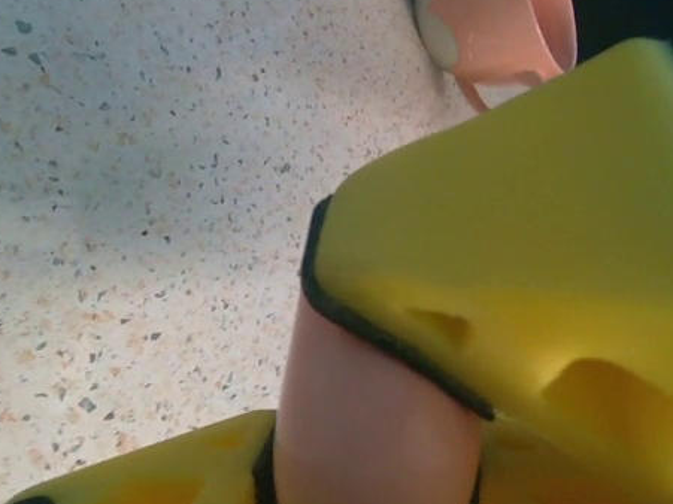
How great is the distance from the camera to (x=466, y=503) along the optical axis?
6.3cm

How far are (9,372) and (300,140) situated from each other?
0.483 ft

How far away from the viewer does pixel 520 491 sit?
6.4cm

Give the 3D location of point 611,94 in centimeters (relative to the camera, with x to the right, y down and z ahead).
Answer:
(2.3, -1.3, 4.8)

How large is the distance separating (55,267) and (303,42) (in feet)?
0.52

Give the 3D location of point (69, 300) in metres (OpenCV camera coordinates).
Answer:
(-0.073, 0.013, 0.162)

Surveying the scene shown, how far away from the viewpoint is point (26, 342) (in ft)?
0.50

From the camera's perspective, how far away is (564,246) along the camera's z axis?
43mm

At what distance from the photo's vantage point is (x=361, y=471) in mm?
57

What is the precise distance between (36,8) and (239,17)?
0.09 metres

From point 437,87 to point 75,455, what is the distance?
306mm

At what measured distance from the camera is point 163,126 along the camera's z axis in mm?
195

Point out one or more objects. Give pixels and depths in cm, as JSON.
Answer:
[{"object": "case", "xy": [367, 430], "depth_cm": 5.7}]

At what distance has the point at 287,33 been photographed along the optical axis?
0.26m

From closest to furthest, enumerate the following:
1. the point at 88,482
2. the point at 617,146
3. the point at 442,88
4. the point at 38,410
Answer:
the point at 617,146
the point at 88,482
the point at 38,410
the point at 442,88

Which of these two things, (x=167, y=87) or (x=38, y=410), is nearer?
(x=38, y=410)

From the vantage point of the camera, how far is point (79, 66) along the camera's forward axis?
0.17 m

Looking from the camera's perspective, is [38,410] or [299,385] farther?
[38,410]
